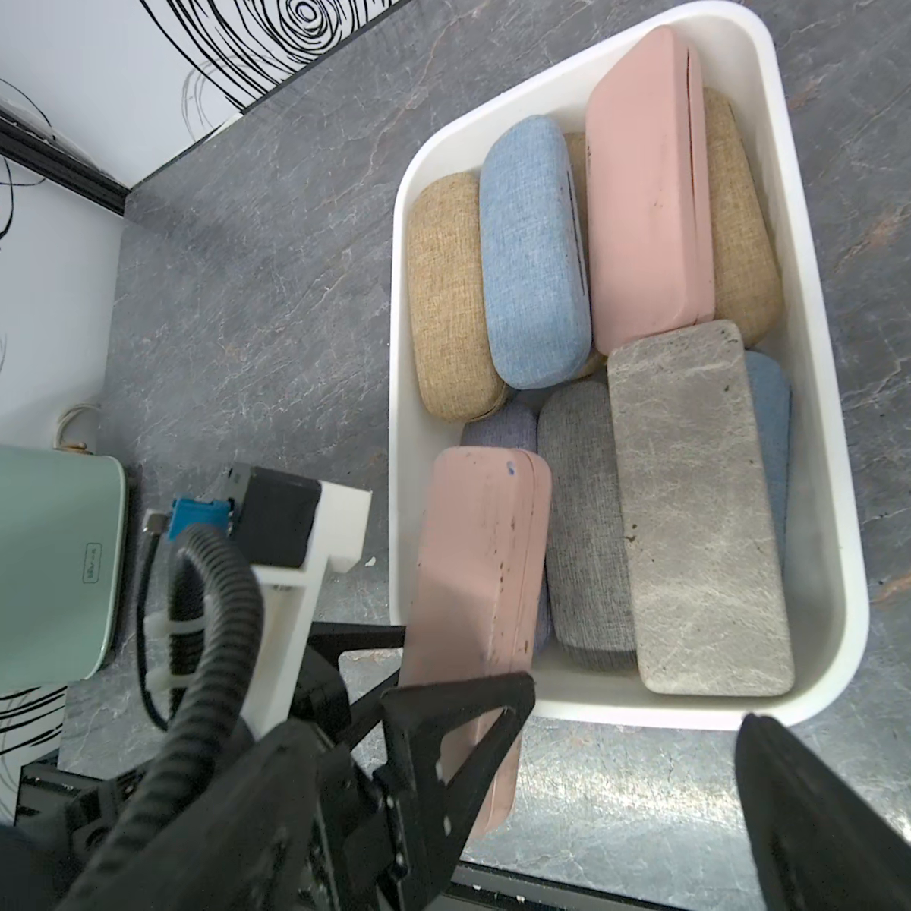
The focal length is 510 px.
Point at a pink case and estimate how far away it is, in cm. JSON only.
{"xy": [649, 222], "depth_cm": 27.2}
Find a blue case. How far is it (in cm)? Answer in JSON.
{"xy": [537, 298], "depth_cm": 29.0}
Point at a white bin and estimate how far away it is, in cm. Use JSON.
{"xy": [826, 593], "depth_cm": 21.8}
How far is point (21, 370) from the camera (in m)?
0.655
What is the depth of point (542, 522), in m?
0.241
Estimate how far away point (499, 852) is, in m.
0.329
